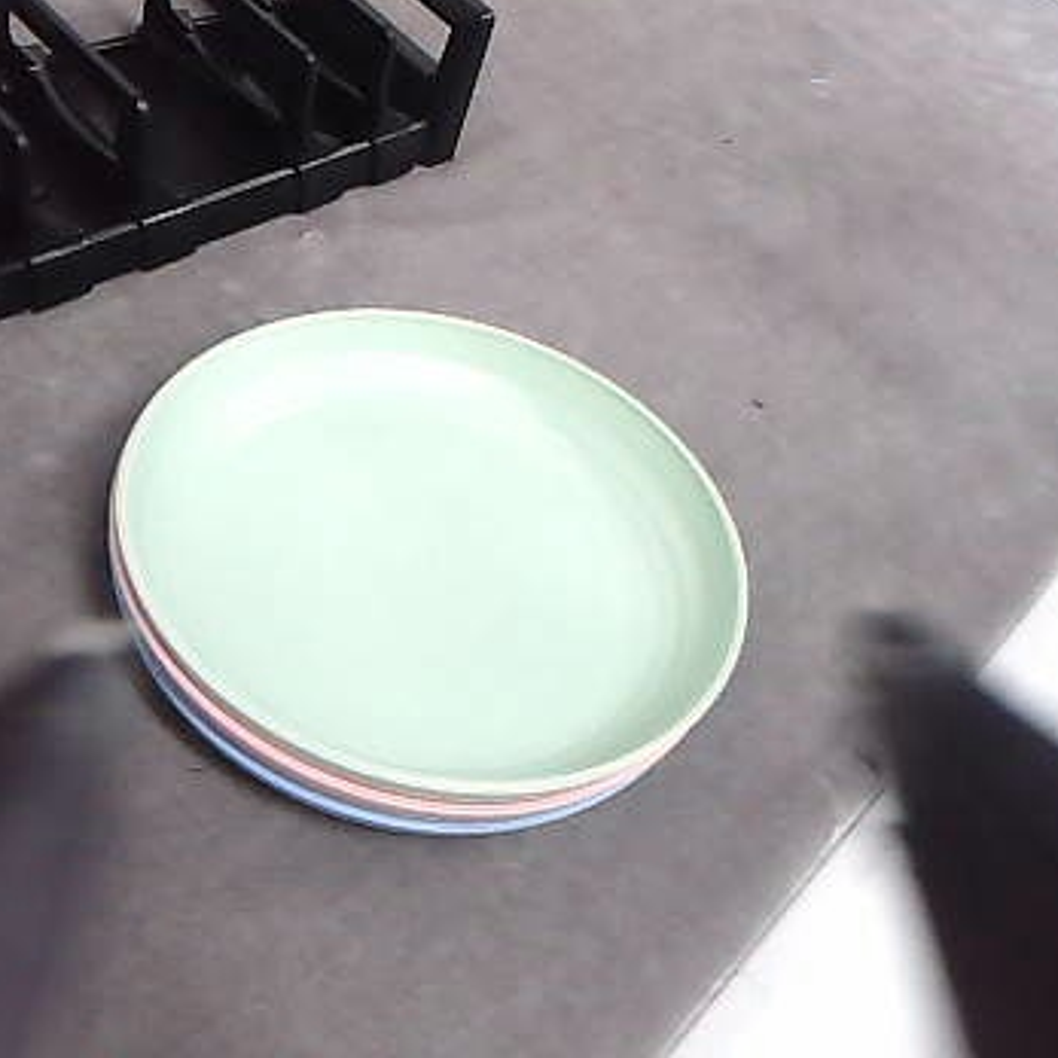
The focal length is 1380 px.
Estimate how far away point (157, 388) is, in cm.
50.3
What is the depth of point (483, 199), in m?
0.636
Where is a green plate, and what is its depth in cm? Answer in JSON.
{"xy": [431, 553], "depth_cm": 47.2}
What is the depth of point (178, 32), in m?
0.637
